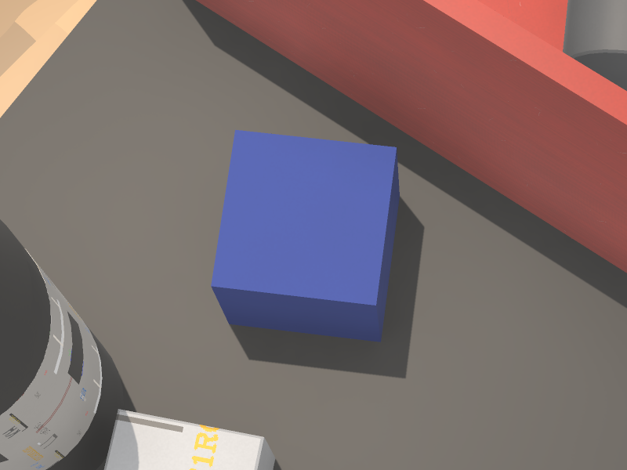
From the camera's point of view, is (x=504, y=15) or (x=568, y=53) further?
(x=504, y=15)

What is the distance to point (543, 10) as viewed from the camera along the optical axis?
1.991ft

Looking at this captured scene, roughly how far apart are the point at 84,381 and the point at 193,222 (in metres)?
0.10

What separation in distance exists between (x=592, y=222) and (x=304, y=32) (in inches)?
4.24

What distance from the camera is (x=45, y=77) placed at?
0.61 meters

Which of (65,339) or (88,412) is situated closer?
(65,339)

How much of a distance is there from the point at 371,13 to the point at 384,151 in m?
0.05

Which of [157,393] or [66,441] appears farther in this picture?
[157,393]

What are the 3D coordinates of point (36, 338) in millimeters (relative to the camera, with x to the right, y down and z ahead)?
(-69, 26, 458)

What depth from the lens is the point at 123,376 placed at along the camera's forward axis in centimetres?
58.5

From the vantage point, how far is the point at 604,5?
0.56 metres

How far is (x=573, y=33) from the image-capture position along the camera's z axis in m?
0.57

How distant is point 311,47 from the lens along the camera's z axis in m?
0.58

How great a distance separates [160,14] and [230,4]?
1.28 inches

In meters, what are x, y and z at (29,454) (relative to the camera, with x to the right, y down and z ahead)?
(-0.080, 0.062, 0.513)

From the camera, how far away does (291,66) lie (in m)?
0.61

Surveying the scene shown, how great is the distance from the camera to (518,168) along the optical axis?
559 mm
